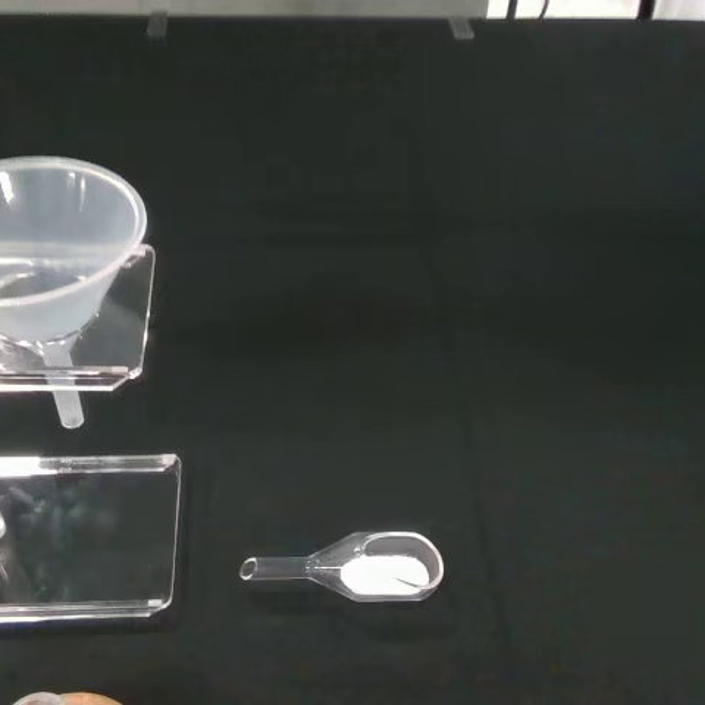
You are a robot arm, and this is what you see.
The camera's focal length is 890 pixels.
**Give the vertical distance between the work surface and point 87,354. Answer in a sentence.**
It's 6.8 inches up.

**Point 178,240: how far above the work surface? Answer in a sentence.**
Its height is 0.0 inches.

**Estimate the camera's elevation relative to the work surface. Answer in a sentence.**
The camera is at 17.1 inches.

